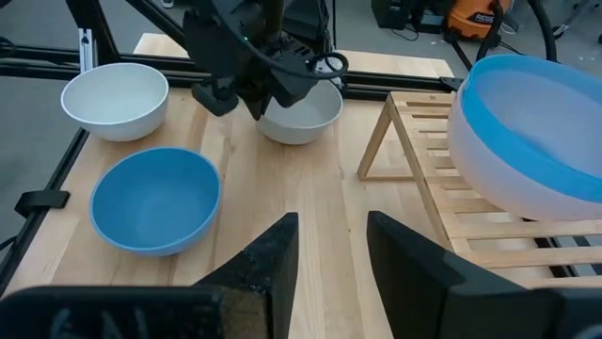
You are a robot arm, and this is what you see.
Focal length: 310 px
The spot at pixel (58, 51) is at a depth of 59.9 cm.
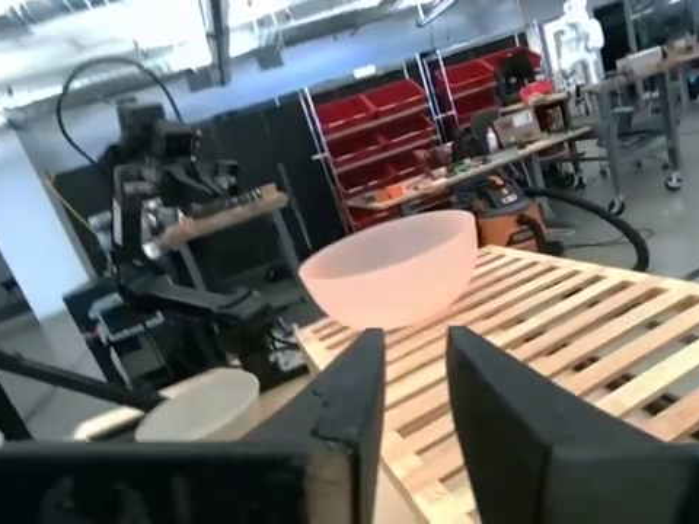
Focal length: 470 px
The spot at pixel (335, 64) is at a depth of 509.3 cm.
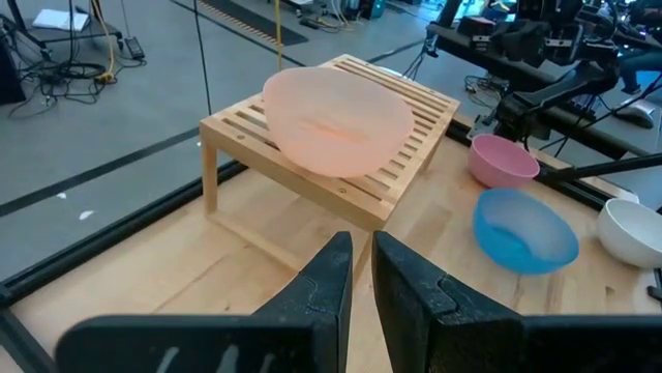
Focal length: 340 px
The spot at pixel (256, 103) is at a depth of 46.4 cm.
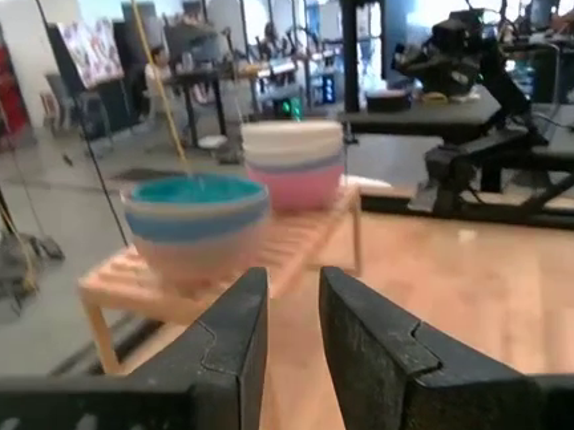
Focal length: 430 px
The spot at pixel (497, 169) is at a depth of 118.1 cm.
